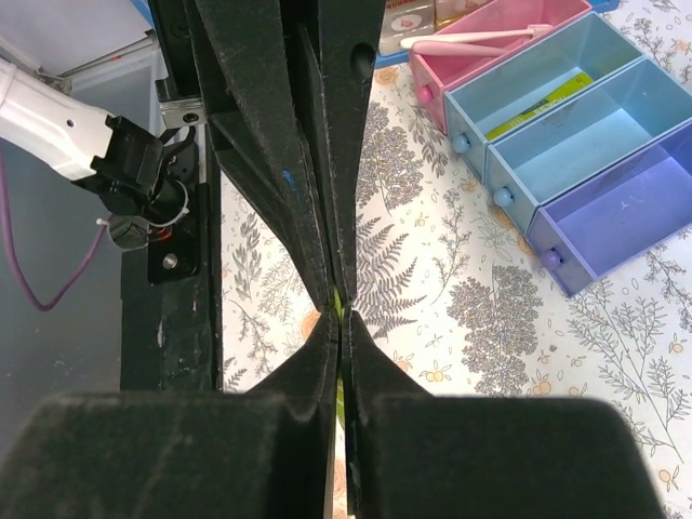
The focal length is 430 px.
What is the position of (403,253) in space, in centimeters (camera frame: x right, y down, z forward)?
(6.2, -1.2, 45.9)

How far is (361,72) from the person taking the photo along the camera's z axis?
0.121 m

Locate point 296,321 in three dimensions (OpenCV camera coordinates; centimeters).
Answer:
(-5.4, 6.3, 46.5)

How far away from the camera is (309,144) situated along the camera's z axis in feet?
0.425

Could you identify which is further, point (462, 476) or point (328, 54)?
point (328, 54)

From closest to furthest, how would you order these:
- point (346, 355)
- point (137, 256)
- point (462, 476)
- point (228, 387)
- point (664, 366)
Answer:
point (462, 476), point (346, 355), point (664, 366), point (228, 387), point (137, 256)

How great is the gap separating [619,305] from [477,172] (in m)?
0.188

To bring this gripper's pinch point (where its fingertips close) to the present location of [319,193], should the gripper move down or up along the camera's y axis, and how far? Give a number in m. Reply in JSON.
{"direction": "up", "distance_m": 0.041}

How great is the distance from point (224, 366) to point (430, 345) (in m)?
0.227

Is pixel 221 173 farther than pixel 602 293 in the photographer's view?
Yes

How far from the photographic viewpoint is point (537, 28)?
0.472 m

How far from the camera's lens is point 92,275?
55.8 cm

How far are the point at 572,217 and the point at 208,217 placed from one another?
41.6 centimetres

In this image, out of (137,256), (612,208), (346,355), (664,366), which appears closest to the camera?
(346,355)

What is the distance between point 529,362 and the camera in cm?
39.6

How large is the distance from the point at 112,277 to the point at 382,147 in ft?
1.253

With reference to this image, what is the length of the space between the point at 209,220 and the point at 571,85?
448 millimetres

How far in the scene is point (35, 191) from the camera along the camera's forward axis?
0.634 metres

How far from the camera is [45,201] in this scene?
2.041ft

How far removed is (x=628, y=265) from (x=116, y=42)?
0.780 m

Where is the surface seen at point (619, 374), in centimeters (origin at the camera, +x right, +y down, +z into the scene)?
(24.3, 9.8, 37.5)

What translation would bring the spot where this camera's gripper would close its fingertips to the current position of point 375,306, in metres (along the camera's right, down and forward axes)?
(0.032, 0.025, 0.300)

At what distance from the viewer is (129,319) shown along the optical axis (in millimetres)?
520

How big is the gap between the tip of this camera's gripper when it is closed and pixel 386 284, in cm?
30.7

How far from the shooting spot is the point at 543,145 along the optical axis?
1.430 feet

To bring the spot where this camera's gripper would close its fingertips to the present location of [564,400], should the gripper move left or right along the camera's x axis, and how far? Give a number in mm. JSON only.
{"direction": "right", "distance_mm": 19}

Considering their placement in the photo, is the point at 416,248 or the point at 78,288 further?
the point at 78,288
